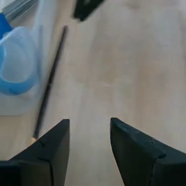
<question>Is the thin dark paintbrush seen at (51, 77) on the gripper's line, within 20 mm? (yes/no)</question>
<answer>No</answer>
